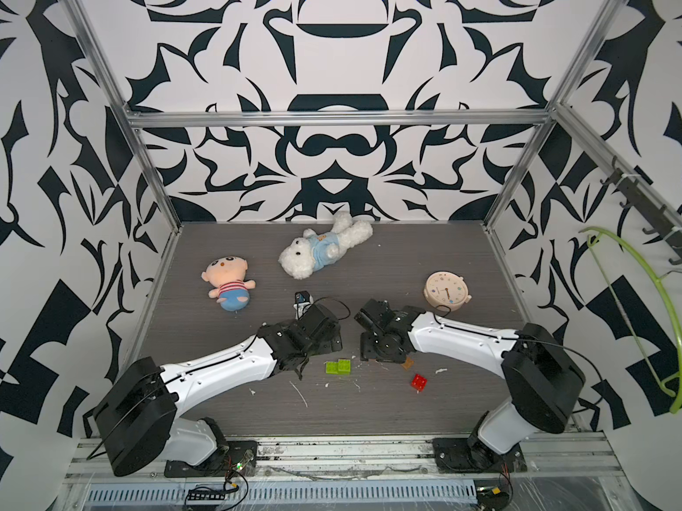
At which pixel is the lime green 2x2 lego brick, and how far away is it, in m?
(345, 365), 0.868 m
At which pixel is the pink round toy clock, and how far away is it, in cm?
(443, 289), 101.7 cm
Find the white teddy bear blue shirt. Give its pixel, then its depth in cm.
(302, 256), 102.0 cm
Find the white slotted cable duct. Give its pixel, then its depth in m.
(254, 491), 0.714 m
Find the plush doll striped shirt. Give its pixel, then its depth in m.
(228, 273), 0.989 m
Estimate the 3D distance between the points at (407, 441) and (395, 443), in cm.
3.0
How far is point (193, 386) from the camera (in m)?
0.456
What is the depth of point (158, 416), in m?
0.403
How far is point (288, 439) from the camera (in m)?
0.779
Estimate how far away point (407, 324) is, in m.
0.629
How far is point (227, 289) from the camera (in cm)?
95.4
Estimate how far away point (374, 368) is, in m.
0.892
